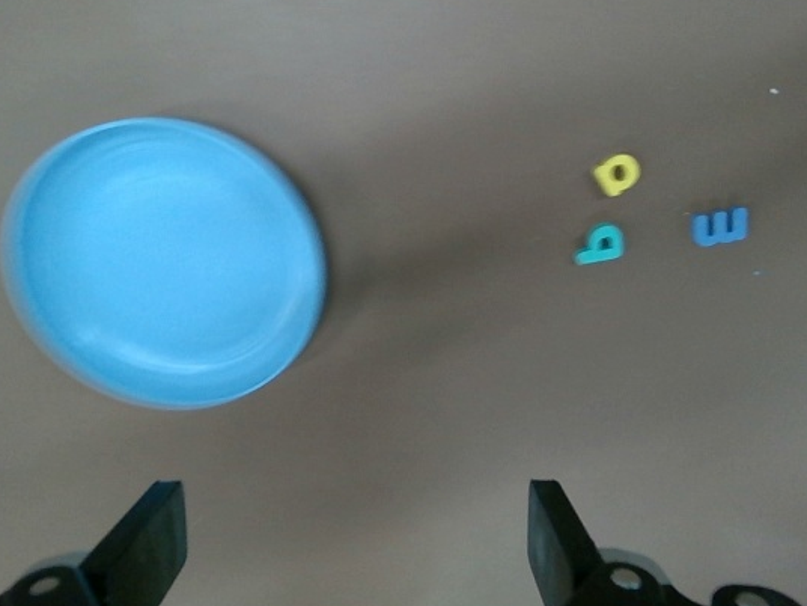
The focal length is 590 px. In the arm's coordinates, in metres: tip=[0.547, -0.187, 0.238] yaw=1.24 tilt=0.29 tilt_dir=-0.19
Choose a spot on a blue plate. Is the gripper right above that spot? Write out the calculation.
Blue plate: pixel (164, 266)
Going straight down, the gripper lands at: (362, 229)
Gap right in the image: about -0.134 m
Gap up in the image: about -0.020 m
Image right, in the arm's axes = (cos(yaw), sin(yaw)) = (cos(1.24), sin(1.24)) = (0.325, 0.946)
Image up, in the arm's axes = (-sin(yaw), cos(yaw)) = (-0.946, 0.325)
Move = gap right * image right + gap up * image up = -0.134 * (0.325, 0.946) + (-0.020) * (-0.946, 0.325) = (-0.025, -0.133) m
Goal = tip + move = (0.547, -0.187) + (-0.025, -0.133) = (0.522, -0.320) m
Distance to move = sqrt((-0.025)^2 + (-0.133)^2) = 0.135 m
Lined up (within 0.02 m)? 0.135 >= 0.02, so no
